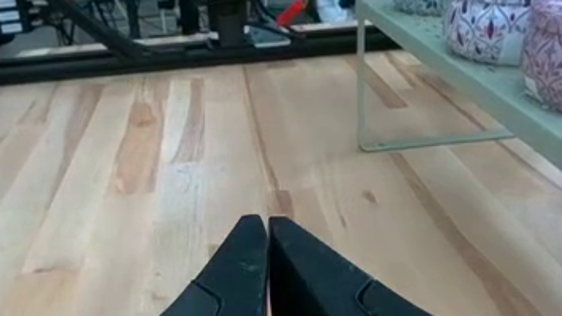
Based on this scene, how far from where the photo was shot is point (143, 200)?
0.418 meters

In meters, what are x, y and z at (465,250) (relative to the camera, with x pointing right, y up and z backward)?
(0.123, -0.062, -0.361)

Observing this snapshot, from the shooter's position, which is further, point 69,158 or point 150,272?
point 69,158

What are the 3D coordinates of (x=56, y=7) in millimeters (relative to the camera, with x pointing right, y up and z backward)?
(-298, 200, -655)

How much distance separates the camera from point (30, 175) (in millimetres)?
460

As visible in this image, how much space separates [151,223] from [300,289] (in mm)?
329

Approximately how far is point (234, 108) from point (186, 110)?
0.179 ft

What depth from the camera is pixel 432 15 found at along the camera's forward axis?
366mm

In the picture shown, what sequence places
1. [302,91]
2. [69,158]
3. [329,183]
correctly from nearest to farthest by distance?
[329,183], [69,158], [302,91]

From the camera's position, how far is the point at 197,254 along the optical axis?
1.173ft

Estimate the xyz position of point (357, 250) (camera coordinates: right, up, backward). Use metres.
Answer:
(0.052, -0.063, -0.363)

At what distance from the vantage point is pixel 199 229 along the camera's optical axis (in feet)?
1.260

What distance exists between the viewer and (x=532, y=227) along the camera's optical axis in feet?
1.254

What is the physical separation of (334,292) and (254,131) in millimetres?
461

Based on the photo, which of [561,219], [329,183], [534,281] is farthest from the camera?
[329,183]

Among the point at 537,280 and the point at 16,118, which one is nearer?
the point at 537,280

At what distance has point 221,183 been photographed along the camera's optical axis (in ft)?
1.451

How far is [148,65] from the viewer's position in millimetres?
712

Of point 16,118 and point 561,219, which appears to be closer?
point 561,219

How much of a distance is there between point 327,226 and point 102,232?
6.67 inches

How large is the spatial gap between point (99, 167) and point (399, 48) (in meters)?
0.470

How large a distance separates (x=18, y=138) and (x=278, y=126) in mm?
281

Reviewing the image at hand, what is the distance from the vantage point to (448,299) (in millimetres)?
320
